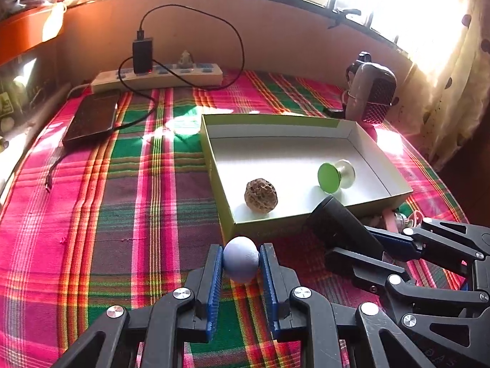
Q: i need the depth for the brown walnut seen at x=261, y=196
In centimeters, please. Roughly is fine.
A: About 18 cm
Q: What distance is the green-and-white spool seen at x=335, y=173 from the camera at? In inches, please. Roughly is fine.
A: About 8 in
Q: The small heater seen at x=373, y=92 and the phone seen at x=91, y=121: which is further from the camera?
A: The small heater
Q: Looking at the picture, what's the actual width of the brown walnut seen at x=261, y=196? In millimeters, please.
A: About 27 mm
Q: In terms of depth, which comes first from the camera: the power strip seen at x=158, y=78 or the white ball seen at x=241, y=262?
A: The white ball
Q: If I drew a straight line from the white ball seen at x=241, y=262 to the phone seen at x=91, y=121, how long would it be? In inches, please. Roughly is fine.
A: About 11 in
